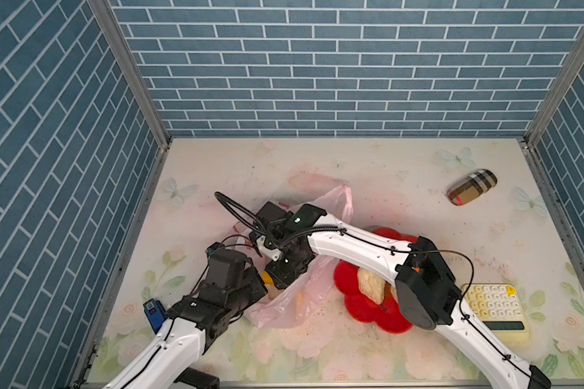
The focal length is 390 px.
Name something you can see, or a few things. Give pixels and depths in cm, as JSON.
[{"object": "plaid glasses case", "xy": [481, 180], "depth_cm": 109.2}]
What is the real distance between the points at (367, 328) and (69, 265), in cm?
65.6
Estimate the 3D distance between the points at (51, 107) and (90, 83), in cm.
14.7
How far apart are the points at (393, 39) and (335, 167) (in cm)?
39.7
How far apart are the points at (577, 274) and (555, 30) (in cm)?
62.2
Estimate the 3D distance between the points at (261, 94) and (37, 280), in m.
0.690
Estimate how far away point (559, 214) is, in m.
1.122
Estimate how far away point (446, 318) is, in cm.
62.0
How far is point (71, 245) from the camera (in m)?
0.833
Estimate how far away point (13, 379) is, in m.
0.679
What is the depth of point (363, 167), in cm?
116.6
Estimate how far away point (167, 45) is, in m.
1.015
